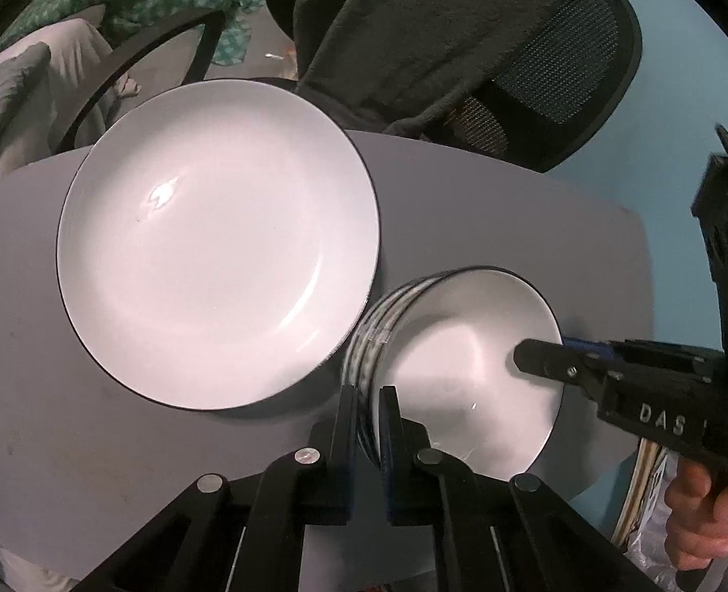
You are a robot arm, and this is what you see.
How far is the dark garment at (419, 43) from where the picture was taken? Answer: 26.5 cm
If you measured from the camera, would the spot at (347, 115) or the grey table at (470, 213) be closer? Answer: the grey table at (470, 213)
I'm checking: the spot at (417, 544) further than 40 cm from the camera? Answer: nope
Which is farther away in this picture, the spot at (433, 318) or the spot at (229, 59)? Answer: the spot at (229, 59)
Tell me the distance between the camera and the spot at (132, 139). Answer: 11.0 cm
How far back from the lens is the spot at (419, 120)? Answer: 35.3 cm
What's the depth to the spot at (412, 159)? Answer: 20.7 cm
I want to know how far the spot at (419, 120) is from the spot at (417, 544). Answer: 44.8 cm
